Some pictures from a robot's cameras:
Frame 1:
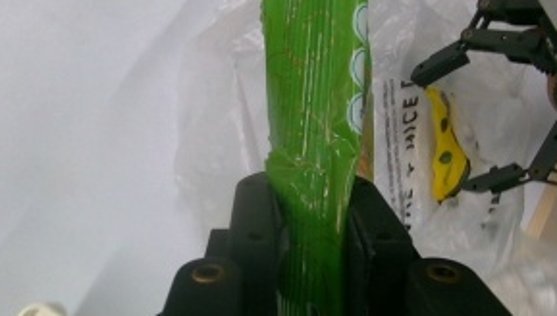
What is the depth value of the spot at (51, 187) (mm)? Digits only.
308
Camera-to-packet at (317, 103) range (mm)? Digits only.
93
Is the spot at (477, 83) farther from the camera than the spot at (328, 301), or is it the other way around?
spot at (477, 83)
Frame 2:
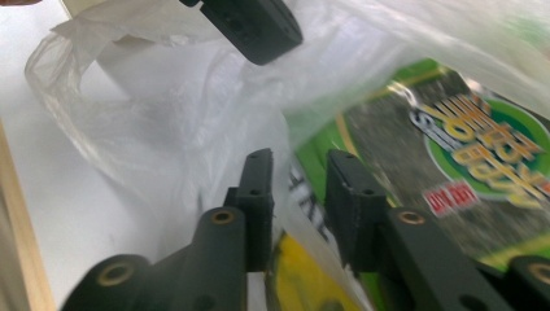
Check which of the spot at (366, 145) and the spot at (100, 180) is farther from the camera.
spot at (100, 180)
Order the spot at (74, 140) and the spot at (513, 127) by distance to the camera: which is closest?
spot at (513, 127)
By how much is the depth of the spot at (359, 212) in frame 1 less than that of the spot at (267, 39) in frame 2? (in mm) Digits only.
44
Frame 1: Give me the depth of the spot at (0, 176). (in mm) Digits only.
303
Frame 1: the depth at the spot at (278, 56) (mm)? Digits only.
98
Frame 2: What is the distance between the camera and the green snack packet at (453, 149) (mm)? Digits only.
109
